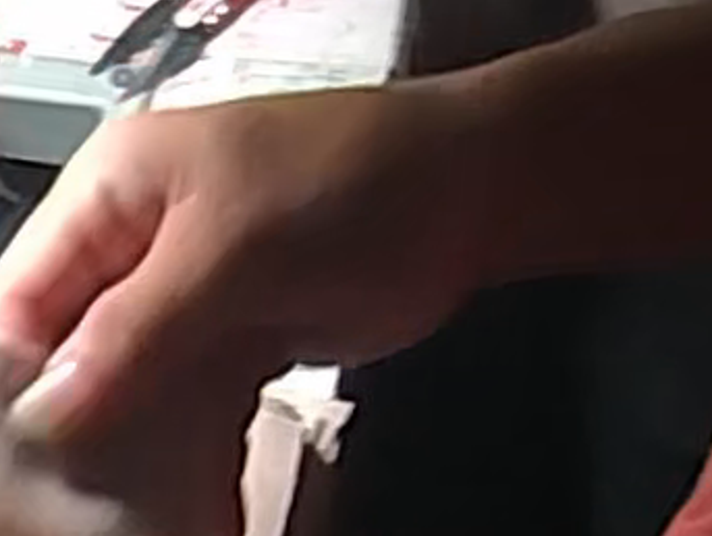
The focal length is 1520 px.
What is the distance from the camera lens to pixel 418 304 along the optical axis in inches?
12.96

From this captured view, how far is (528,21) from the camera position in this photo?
76.4 cm

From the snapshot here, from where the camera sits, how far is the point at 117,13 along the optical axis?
0.49m

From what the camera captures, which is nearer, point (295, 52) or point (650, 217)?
point (650, 217)

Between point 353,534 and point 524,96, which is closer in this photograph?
point 524,96

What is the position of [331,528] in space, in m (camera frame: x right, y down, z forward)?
(-0.009, 0.095, 0.565)

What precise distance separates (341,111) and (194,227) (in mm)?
41

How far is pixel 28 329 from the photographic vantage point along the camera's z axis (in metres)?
0.31

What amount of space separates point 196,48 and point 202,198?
0.20 meters

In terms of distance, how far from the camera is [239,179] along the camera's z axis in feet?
0.98

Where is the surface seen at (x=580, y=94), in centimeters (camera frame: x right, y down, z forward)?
(4.9, -3.8, 33.1)

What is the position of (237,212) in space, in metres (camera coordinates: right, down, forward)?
(-0.023, -0.011, 0.295)

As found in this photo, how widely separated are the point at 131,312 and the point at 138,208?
0.071 ft

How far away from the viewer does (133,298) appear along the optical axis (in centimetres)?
29.7

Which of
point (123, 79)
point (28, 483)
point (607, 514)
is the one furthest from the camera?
point (607, 514)

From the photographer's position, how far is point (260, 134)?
0.30 meters

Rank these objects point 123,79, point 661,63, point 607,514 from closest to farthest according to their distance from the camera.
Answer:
point 661,63 → point 123,79 → point 607,514

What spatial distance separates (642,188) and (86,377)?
0.438 ft

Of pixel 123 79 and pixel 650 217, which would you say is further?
pixel 123 79

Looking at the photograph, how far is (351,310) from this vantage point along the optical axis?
0.32m

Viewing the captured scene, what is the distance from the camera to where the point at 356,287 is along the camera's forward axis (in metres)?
0.32
